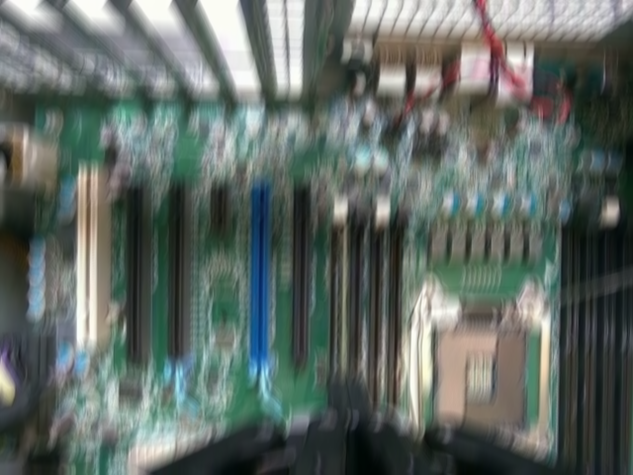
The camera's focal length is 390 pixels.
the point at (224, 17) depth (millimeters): 127
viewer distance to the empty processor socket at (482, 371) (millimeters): 207
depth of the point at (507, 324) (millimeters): 206
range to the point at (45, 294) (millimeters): 194
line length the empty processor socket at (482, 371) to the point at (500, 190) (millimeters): 98
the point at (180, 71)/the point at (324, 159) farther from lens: point at (324, 159)
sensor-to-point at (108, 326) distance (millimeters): 195
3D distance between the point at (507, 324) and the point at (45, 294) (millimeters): 239
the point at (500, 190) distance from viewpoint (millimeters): 208
